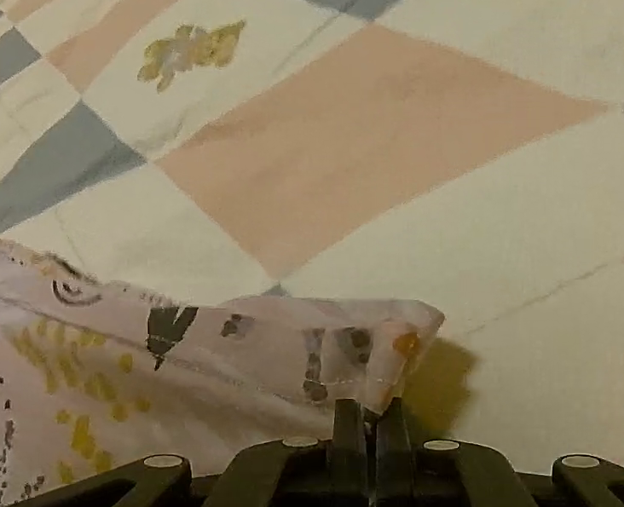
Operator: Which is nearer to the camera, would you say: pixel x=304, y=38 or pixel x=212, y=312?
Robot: Pixel x=212, y=312
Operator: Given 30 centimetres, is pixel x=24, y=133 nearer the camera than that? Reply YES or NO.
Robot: NO
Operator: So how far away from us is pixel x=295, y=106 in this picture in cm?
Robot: 28.6 centimetres
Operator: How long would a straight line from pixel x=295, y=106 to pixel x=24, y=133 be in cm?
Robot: 29.4 centimetres
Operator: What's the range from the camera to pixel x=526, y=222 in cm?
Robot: 18.7 centimetres
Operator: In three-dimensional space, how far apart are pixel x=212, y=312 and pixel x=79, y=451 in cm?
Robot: 7.9 centimetres
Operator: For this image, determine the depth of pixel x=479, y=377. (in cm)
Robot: 16.7 centimetres
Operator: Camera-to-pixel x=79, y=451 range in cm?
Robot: 21.3 centimetres
